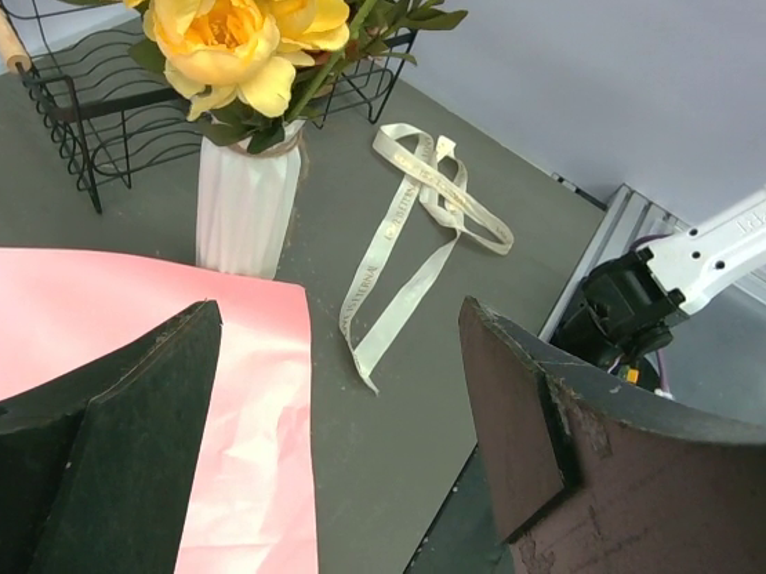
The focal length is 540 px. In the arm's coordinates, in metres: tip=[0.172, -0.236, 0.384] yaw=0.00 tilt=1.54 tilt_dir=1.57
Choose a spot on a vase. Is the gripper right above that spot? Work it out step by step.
Vase: pixel (246, 191)
Where the gripper would land: (247, 542)
Gap right in the image: about -0.036 m
Gap up in the image: about 0.205 m
Image right, in the arm's axes = (cos(yaw), sin(yaw)) = (cos(0.00), sin(0.00)) = (1.000, 0.000)
Image up, in the arm's axes = (-sin(yaw), cos(yaw)) = (0.000, 1.000)
Move = gap right * image right + gap up * image up = -0.036 * (1.000, 0.000) + 0.205 * (0.000, 1.000) = (-0.036, 0.205) m
New position = tip + move = (0.172, -0.236) + (-0.036, 0.205) = (0.136, -0.031) m
Distance to move = sqrt((-0.036)^2 + 0.205^2) = 0.208 m
Lined up (within 0.02 m)? 0.208 >= 0.02, so no
